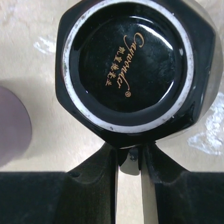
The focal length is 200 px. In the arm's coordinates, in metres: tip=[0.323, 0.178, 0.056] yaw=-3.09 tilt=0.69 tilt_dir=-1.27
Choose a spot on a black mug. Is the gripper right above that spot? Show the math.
Black mug: pixel (131, 70)
Going straight down, the gripper lands at: (140, 120)
Error right in the picture: about 0.010 m, after correcting for the viewing angle (in raw pixels, the point is left of the landing spot)
Error up in the picture: about 0.048 m
Picture right, in the arm's axes = (cos(yaw), sin(yaw)) = (cos(-3.09), sin(-3.09)) = (-0.999, -0.052)
Picture up, in the arm's axes = (-sin(yaw), cos(yaw)) = (0.052, -0.999)
Move = error right * picture right + error up * picture up = 0.010 * (-0.999, -0.052) + 0.048 * (0.052, -0.999) = (-0.007, -0.048) m
New position = tip + move = (0.323, 0.178) + (-0.007, -0.048) = (0.316, 0.130) m
Length of the move = sqrt((-0.007)^2 + (-0.048)^2) = 0.049 m
Lined up (within 0.02 m)? 0.049 >= 0.02, so no
